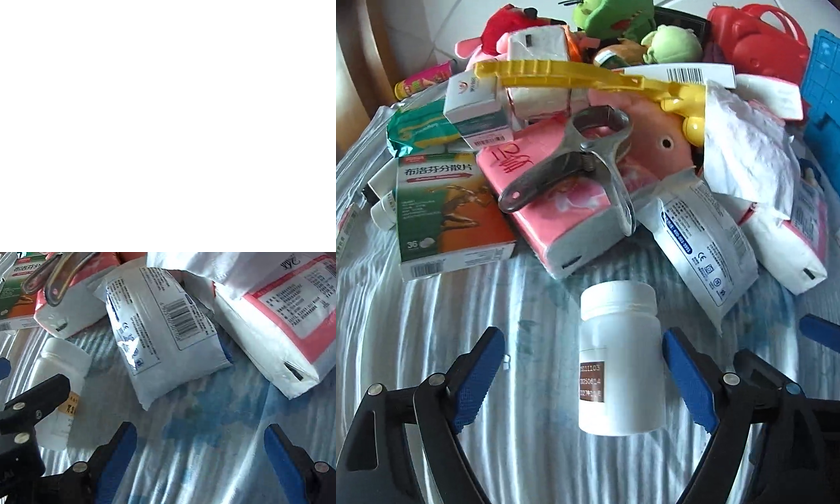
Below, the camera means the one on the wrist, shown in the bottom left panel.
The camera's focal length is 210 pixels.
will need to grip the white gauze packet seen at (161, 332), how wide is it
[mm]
61 millimetres

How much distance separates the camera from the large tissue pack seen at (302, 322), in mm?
106 millimetres

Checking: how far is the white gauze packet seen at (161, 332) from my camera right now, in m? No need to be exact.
0.13 metres

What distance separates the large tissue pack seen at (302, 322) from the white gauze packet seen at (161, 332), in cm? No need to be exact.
9 centimetres

